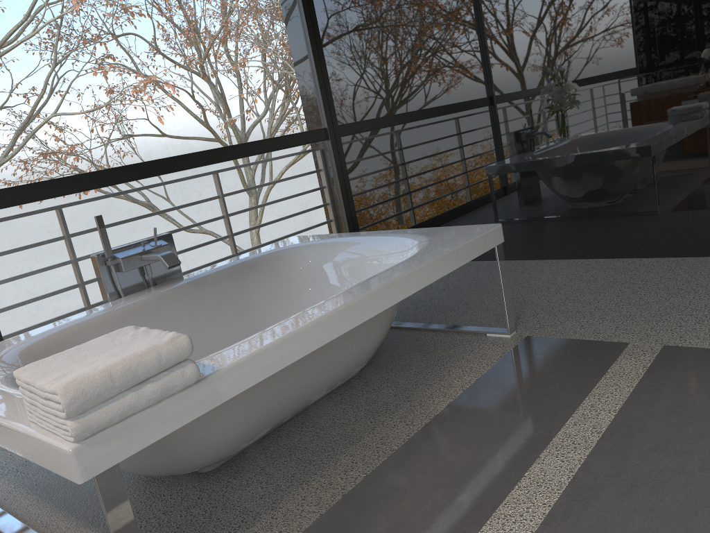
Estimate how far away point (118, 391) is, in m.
1.393
